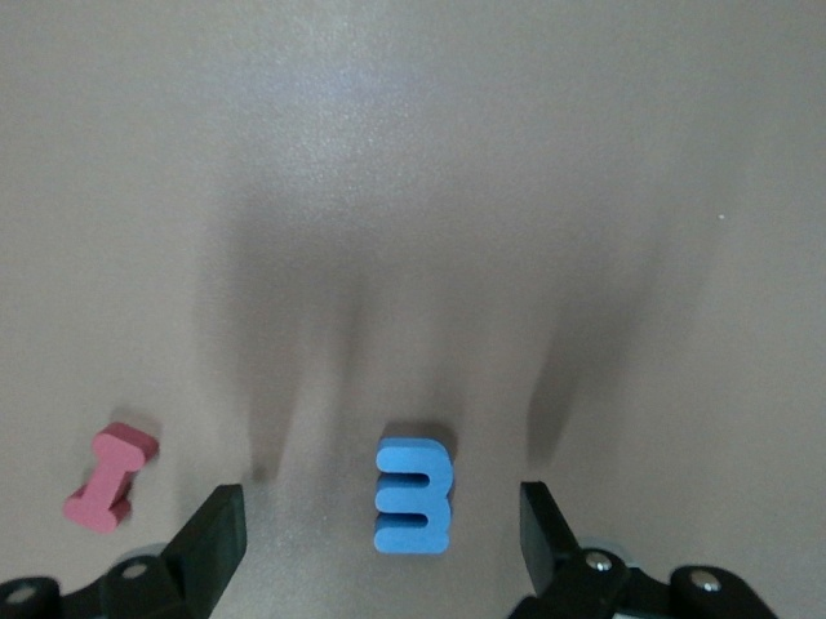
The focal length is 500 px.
The blue letter has a width of 2.3 cm.
Physically, the blue letter is about 3.8 cm in length.
